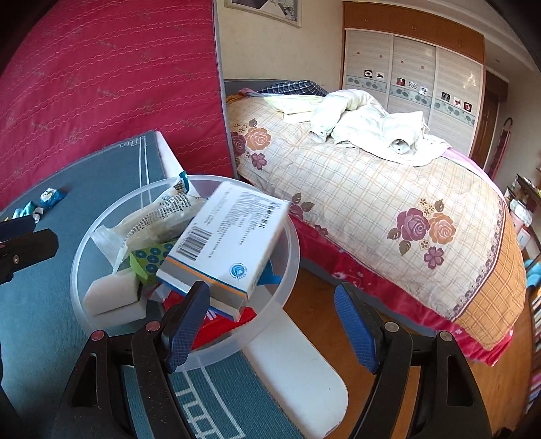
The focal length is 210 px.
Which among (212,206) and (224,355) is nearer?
(224,355)

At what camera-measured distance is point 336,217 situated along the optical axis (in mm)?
788

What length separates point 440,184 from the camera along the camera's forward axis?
0.617 m

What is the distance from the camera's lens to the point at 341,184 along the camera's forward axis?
775 mm

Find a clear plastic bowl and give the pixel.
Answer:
(81, 257)

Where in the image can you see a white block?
(112,297)

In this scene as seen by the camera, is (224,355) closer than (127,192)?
Yes

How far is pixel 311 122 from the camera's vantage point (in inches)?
33.04

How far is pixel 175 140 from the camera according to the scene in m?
0.681

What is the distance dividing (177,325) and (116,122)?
2.614ft

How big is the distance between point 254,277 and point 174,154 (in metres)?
0.738

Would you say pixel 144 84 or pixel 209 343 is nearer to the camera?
pixel 209 343

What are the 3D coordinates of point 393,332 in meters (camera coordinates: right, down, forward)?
(0.049, 0.041, 0.066)

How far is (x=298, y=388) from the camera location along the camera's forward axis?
0.380 feet

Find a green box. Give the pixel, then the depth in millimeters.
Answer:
(148,260), 140 millimeters

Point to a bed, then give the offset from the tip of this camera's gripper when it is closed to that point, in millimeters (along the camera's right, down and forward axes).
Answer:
(371, 188), offset (383, -192, 592)

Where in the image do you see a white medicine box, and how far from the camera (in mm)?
(230, 242), 141 mm

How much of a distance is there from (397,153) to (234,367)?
87.7cm

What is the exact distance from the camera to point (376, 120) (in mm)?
793

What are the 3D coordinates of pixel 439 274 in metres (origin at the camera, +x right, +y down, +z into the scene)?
(0.610, 0.162, 0.559)

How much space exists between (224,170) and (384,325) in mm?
858

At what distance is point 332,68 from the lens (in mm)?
2346
